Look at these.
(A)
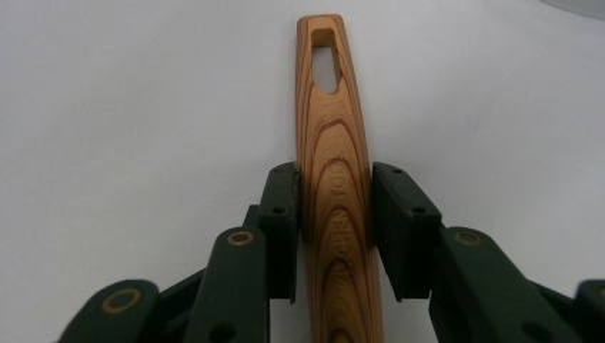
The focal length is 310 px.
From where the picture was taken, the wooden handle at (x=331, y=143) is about 9 centimeters away.
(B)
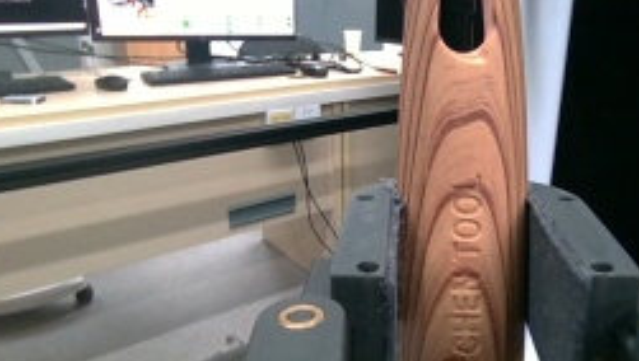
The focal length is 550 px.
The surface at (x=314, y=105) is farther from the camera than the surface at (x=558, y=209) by 143 centimeters.
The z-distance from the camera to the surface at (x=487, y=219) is 9 centimeters.
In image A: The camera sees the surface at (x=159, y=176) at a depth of 11 centimeters.
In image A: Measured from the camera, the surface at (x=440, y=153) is 11 centimeters away.
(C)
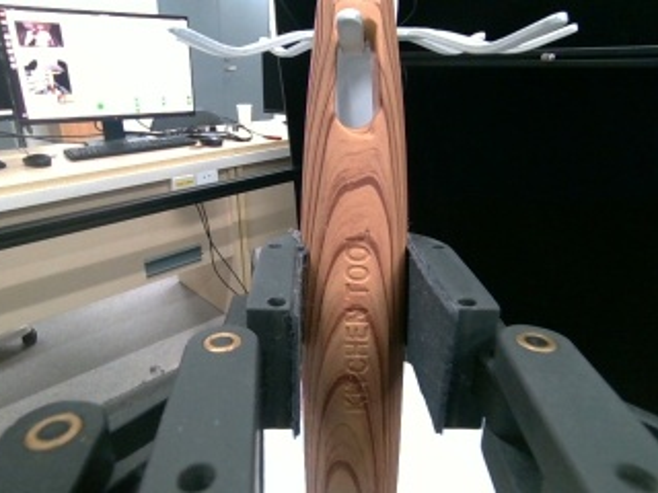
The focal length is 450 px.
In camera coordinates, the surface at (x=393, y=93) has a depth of 10 centimeters.
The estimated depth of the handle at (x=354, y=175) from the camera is 9 centimeters.
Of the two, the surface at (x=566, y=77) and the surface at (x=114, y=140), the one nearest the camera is the surface at (x=566, y=77).
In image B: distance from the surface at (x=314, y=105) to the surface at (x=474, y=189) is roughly 145 centimeters
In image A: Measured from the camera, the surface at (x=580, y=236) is 11 centimeters away.
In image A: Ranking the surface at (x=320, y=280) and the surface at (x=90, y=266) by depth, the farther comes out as the surface at (x=90, y=266).
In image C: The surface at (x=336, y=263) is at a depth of 10 centimeters.
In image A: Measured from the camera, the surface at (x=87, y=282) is 11 centimeters away.
